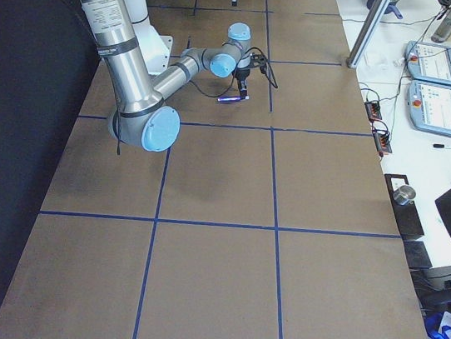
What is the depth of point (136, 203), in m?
1.057
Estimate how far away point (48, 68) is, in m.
1.182
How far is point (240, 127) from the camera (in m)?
1.242
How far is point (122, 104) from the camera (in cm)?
74.7
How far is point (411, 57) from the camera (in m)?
1.586
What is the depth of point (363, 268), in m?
0.937
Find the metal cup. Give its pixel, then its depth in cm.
(404, 194), 109.1 cm
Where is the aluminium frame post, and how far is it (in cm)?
(374, 22), 123.4 cm
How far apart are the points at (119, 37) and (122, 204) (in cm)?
60.6
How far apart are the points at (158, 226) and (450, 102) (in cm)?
142.8
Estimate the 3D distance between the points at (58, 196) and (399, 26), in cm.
197.2
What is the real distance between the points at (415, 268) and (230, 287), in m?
0.637
